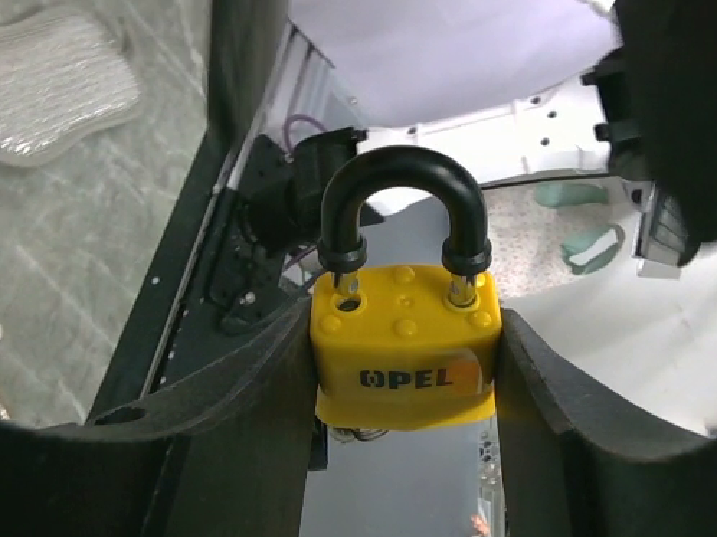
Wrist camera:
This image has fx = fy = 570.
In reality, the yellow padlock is 4.2 centimeters wide.
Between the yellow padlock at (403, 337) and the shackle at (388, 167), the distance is 3.8 centimeters.
